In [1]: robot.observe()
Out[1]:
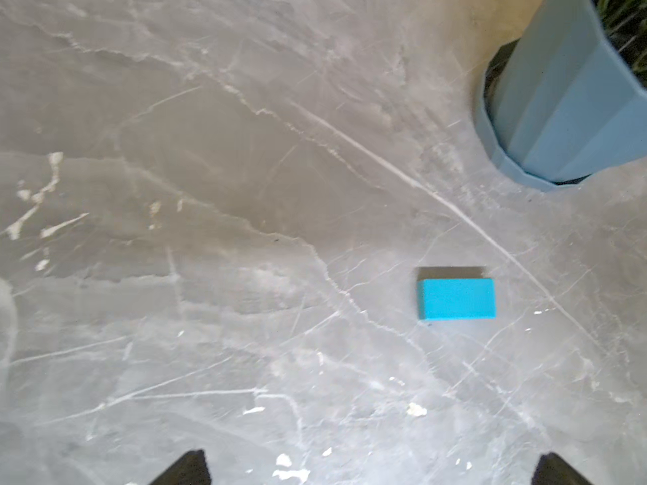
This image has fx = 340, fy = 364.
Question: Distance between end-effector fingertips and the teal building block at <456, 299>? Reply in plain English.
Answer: 7.3 inches from the fingertips.

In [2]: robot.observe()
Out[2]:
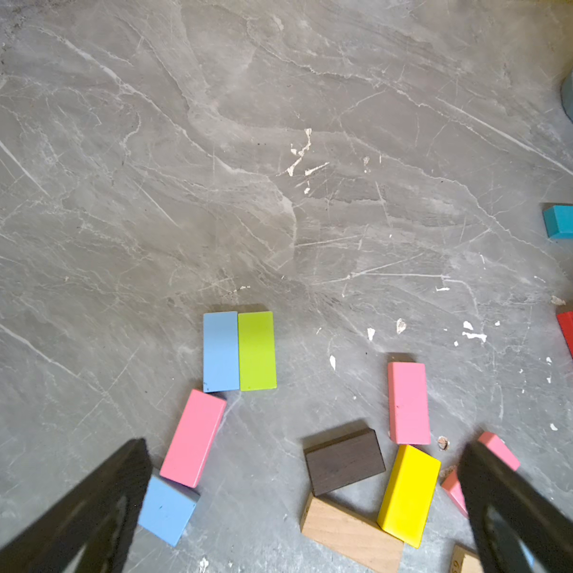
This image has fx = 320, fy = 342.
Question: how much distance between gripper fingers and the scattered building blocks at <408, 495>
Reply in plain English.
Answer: 8.1 inches, roughly.

